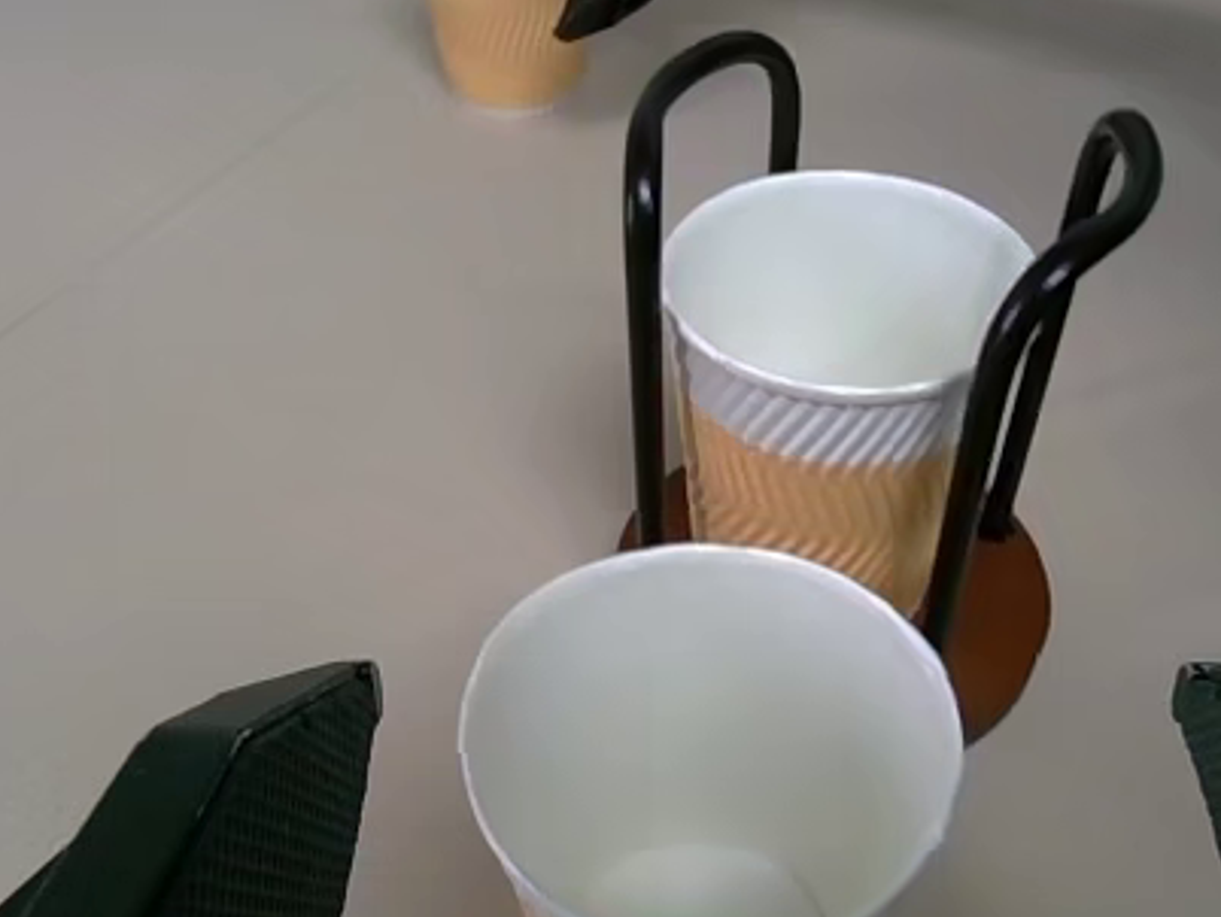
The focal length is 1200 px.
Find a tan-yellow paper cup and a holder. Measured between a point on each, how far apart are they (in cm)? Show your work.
Tan-yellow paper cup: pixel (715, 736), depth ≈ 22.2 cm
Holder: pixel (991, 630), depth ≈ 28.1 cm
Difference across the image ≈ 7.1 cm
Depth difference = 28.1 − 22.2 = 5.9 cm
Total distance = √(difference across the image² + depth difference²) = √(7.1² + 5.9²) = 9.2 cm
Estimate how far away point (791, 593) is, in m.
0.198
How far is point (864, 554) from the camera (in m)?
0.234
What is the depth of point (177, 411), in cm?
34.8
